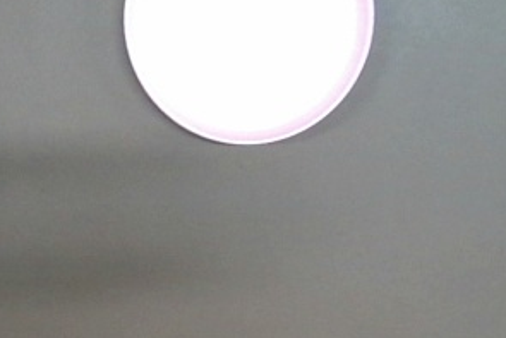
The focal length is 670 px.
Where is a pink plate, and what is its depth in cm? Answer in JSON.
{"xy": [249, 16], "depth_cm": 53.8}
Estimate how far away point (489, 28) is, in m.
0.54
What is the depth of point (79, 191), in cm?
58.5
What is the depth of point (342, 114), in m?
0.56
